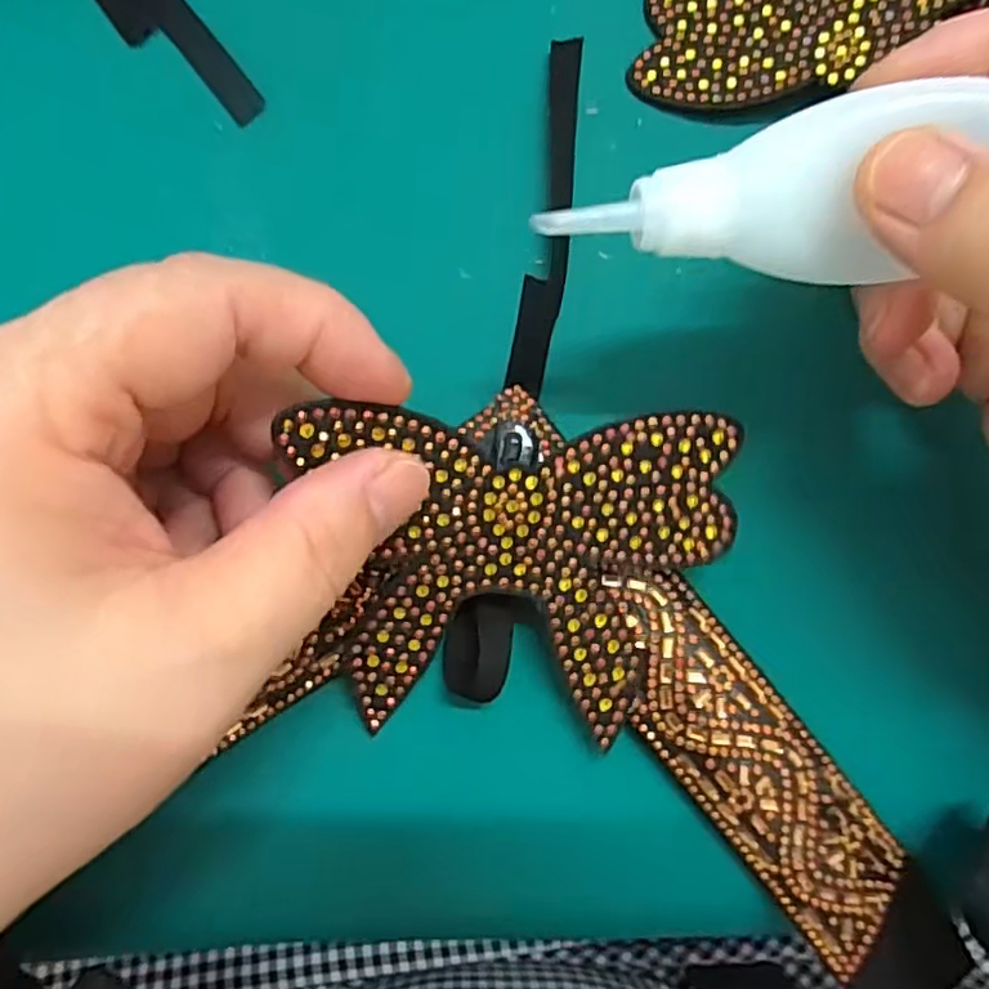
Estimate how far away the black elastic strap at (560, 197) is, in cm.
18.8
